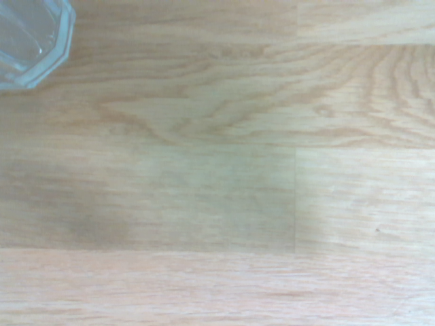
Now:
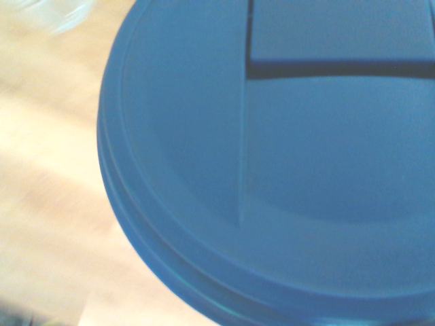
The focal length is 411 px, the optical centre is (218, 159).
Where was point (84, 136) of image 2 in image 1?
[179, 253]
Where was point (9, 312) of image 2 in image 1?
out of view
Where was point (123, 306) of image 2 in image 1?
out of view
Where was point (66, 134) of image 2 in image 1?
[139, 260]
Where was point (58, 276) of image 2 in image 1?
out of view
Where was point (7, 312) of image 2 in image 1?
out of view
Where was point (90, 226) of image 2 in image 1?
out of view
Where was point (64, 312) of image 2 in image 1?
out of view
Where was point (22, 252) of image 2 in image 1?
out of view
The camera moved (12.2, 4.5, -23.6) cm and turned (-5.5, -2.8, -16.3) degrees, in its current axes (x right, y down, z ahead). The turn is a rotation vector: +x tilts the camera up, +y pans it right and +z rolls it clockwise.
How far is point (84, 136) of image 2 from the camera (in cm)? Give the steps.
Match in image 1: (179, 253)
Lens distortion: small
With the camera's turn undone = (179, 253) rotated by (5.5, 2.8, 16.3) degrees = (181, 201)
Disparity in x = 181 - 84 = 97 px
Pixels from centre = 181 - 218 = -37 px
Depth = (focal length * move right - pixels from centre * move ahead) / disparity = (411 * 12.2 - (-37) * (-23.6)) / 97 = (5014.2 - 873.2) / 97 = 4141 / 97 = 42.7 cm
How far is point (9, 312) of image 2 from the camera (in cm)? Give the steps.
Match in image 1: out of view, so can't triangulate
Depth by eye: about 43.3 cm
